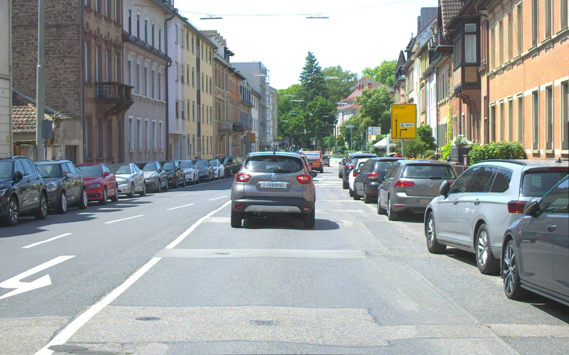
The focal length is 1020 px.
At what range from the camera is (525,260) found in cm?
1024

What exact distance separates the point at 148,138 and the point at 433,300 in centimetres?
5254

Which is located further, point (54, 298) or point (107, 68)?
point (107, 68)

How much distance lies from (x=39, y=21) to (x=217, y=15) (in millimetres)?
14271

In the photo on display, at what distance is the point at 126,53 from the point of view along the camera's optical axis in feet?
185

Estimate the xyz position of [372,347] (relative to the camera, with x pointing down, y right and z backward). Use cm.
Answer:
(138, 72, -811)

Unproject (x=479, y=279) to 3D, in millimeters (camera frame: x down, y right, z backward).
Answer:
(1261, 2369, -12220)

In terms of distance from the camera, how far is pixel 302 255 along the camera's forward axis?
1463 centimetres

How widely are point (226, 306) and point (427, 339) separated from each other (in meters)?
2.37

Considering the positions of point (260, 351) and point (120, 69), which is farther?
point (120, 69)

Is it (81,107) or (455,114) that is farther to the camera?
(455,114)

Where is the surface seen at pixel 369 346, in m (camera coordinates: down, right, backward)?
(1.37, 0.69, -8.10)

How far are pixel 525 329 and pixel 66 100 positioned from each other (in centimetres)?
4165

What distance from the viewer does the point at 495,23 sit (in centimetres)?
4538

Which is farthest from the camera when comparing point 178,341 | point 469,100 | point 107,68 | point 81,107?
point 469,100

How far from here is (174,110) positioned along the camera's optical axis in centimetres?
7059

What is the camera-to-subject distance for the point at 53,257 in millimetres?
15033

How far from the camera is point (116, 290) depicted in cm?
1098

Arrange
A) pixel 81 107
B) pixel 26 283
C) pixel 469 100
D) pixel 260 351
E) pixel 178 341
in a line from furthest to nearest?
pixel 469 100 → pixel 81 107 → pixel 26 283 → pixel 178 341 → pixel 260 351

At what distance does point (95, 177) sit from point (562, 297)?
83.8 ft

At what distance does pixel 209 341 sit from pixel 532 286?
3861 millimetres

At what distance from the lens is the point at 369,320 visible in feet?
30.1

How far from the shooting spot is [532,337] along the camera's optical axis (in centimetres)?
832
